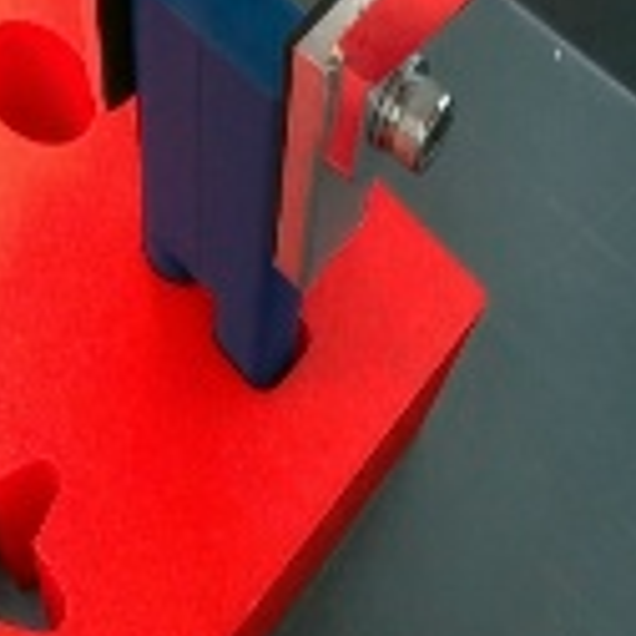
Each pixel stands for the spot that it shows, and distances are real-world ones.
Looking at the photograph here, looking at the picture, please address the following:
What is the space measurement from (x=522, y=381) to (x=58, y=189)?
0.479 ft

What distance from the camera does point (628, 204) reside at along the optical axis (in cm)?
29.2

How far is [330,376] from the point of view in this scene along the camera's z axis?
18.0 cm

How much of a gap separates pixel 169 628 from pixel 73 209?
0.078 m

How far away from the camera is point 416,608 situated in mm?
215

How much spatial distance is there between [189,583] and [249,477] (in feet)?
0.071

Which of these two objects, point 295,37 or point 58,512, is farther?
point 58,512

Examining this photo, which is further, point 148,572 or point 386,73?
point 148,572

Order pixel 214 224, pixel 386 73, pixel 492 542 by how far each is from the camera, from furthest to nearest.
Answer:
1. pixel 492 542
2. pixel 214 224
3. pixel 386 73

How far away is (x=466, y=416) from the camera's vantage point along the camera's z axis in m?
0.243

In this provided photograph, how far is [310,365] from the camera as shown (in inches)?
7.08

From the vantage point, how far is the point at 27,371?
16.3cm

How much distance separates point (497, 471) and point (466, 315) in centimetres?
5.6

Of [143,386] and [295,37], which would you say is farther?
[143,386]

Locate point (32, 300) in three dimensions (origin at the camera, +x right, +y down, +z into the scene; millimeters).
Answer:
(-64, -3, 170)

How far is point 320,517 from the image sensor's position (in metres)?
0.166

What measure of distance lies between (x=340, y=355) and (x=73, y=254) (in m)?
0.064

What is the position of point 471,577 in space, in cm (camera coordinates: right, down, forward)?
(4.0, 5.2, 22.2)

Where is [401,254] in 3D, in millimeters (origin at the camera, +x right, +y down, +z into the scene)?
(19, -12, 198)

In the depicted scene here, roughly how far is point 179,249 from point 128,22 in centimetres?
3.7

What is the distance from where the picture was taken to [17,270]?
0.172 metres

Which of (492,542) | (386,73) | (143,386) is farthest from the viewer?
(492,542)

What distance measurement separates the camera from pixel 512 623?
0.220m
